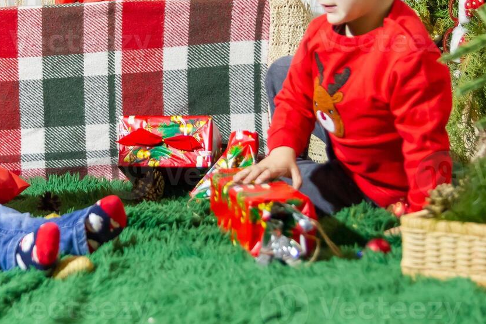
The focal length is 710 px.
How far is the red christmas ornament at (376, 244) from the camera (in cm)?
112.6
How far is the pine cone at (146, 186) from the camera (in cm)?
156.0
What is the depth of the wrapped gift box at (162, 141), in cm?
159.6
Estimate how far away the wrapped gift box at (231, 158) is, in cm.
155.3
